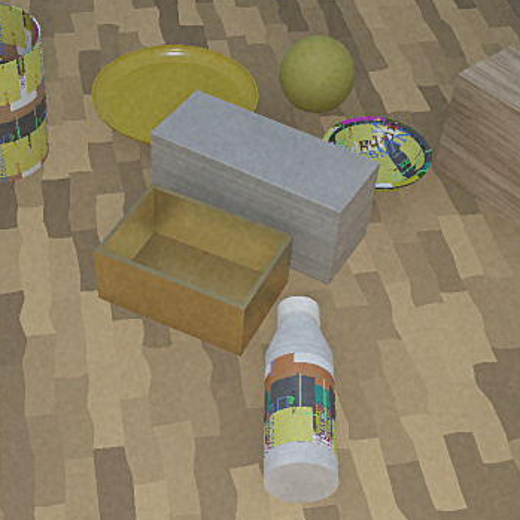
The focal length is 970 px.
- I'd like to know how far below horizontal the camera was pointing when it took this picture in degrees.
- 45°
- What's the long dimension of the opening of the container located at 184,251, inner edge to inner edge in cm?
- 10.9 centimeters
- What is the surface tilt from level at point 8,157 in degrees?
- 87°
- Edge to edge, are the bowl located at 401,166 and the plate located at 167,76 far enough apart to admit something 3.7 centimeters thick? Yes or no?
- yes
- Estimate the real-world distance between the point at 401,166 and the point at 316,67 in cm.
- 11.0 centimeters
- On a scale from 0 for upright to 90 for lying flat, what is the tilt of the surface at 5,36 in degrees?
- 2°
